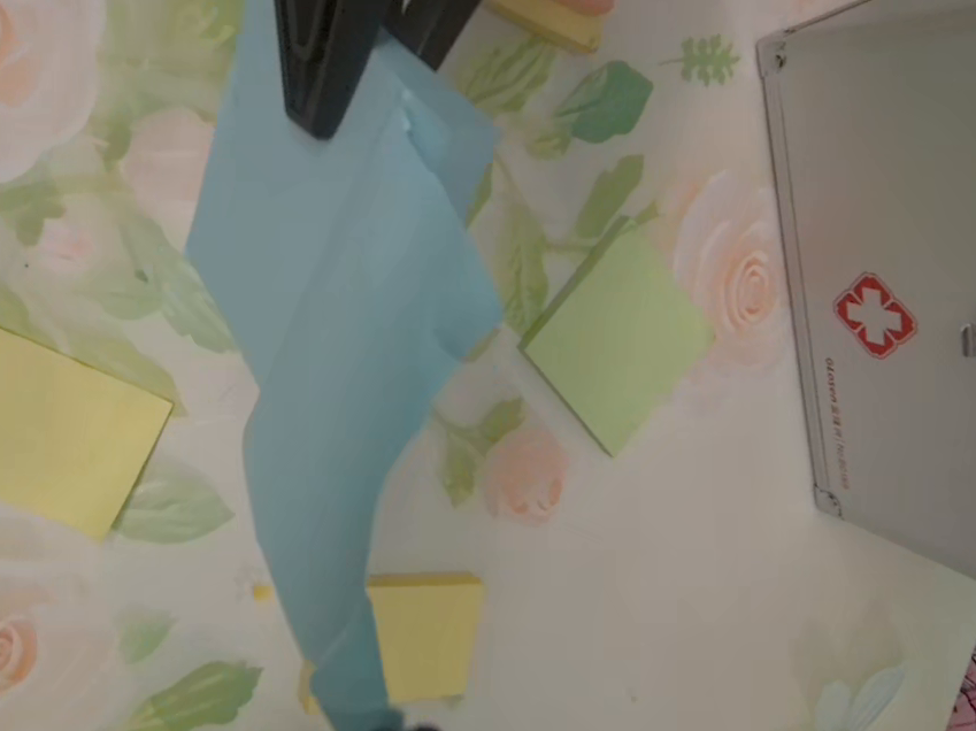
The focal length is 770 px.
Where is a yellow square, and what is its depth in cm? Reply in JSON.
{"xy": [24, 423], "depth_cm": 27.0}
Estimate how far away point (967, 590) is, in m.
0.534
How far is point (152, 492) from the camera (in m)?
0.293
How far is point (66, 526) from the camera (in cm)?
28.3
